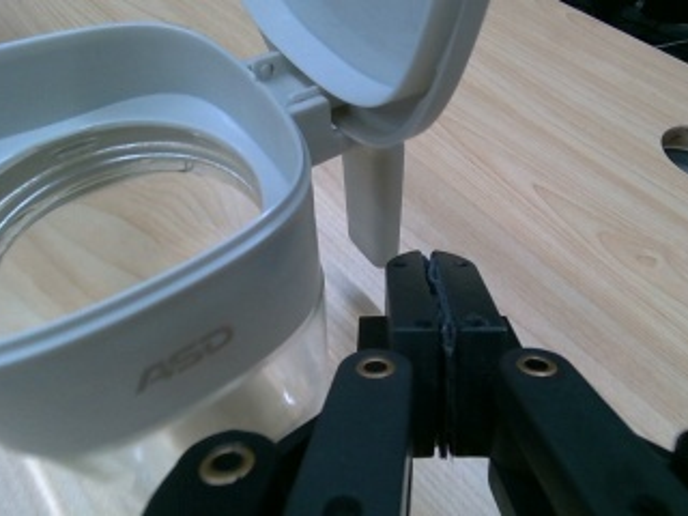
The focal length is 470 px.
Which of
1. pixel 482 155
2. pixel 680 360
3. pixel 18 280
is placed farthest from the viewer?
pixel 482 155

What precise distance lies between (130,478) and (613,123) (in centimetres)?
28.7

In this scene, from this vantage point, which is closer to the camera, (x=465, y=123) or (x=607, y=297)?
(x=607, y=297)

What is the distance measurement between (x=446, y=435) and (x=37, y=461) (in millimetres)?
139

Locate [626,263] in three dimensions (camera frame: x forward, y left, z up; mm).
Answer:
(198, -127, -2)

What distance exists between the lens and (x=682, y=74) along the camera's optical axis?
28.9 cm

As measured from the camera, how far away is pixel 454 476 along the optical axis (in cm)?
14.8

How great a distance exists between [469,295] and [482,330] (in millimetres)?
12

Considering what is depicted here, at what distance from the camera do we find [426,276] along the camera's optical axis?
0.323ft

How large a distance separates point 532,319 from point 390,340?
122mm

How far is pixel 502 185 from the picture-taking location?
226 mm

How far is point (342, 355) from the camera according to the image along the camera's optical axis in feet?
0.570

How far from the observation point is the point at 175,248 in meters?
0.204

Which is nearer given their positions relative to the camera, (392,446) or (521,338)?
(392,446)

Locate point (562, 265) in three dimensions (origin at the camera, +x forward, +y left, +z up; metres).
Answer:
(0.198, -0.096, -0.003)

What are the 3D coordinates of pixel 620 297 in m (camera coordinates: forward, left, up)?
(0.188, -0.117, -0.017)

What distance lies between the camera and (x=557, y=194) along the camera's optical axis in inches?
8.78

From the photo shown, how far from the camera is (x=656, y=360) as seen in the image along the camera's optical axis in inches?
6.72

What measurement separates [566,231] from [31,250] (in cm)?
23.2

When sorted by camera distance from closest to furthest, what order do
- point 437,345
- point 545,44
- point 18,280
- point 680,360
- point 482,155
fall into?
1. point 437,345
2. point 680,360
3. point 18,280
4. point 482,155
5. point 545,44

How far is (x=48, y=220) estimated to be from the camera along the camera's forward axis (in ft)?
0.696

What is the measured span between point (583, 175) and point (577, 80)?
89 mm

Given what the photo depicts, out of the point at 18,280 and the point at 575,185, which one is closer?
the point at 18,280
